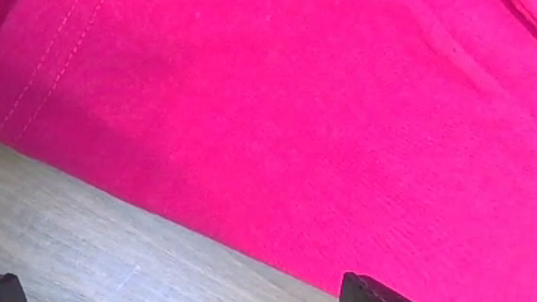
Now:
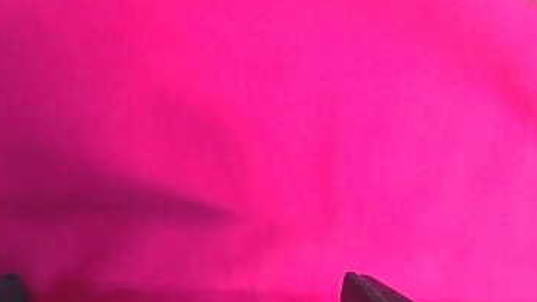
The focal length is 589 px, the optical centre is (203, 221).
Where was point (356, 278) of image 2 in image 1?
on the gripper
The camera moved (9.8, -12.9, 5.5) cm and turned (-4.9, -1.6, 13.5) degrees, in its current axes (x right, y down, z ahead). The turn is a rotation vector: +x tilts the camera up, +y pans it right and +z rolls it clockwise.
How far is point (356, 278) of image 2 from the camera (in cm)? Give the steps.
Match in image 1: it moves with the camera, so can't triangulate
Depth ≈ 14.4 cm
